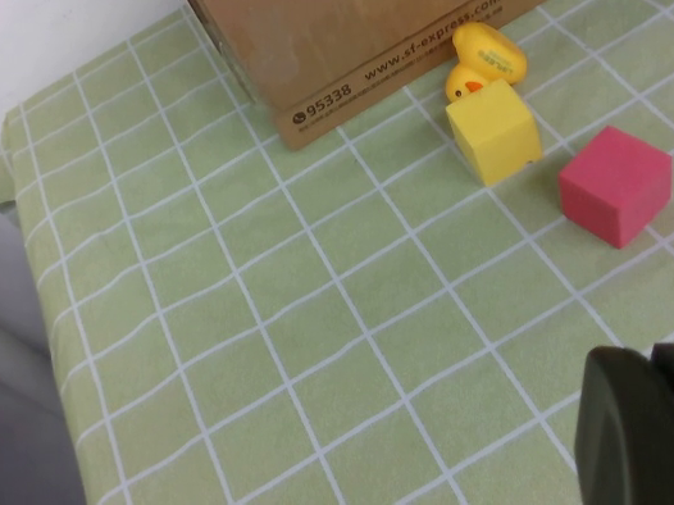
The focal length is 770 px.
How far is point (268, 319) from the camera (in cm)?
43.7
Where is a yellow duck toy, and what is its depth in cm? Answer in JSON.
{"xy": [488, 55], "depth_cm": 44.4}
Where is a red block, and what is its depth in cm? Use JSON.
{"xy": [616, 183], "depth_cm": 37.5}
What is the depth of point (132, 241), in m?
0.502
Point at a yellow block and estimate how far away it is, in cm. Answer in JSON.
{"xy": [493, 127], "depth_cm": 41.6}
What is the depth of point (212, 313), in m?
0.451
